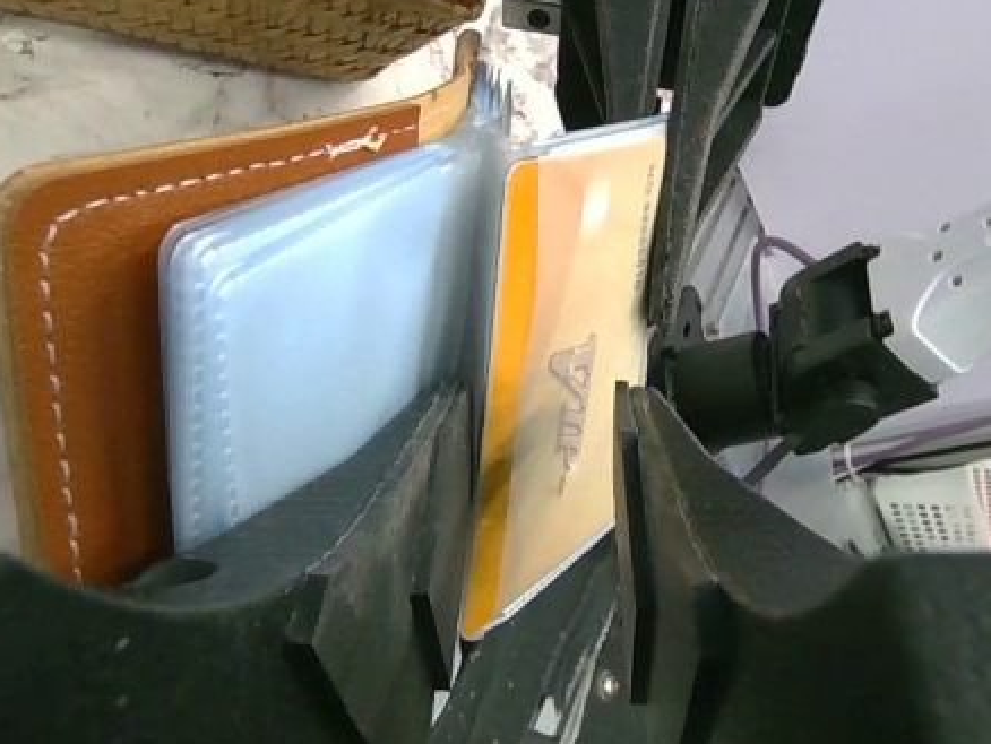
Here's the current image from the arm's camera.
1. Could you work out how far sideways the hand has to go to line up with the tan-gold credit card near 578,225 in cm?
right: 0.6 cm
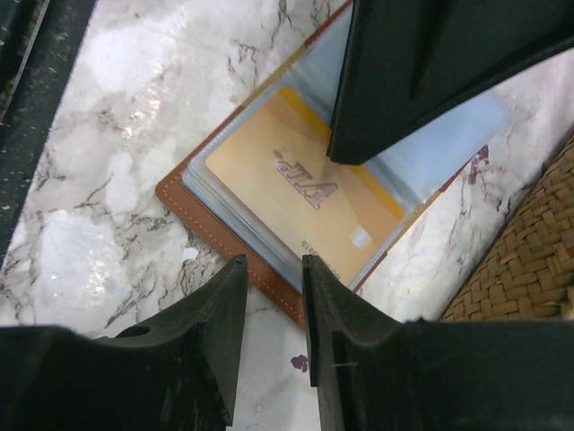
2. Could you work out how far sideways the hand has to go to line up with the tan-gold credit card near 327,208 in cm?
right: 2.3 cm
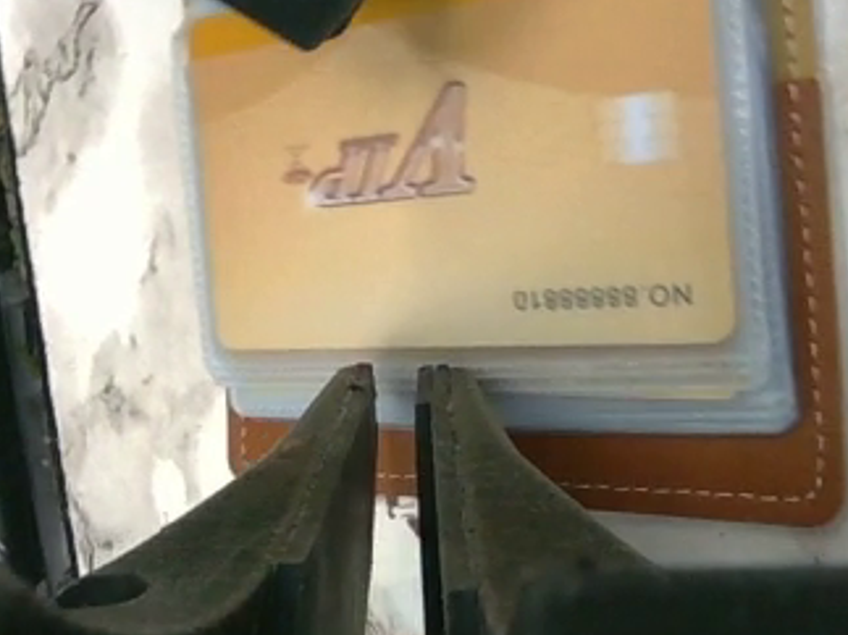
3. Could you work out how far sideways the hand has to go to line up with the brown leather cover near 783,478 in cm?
right: 5.1 cm
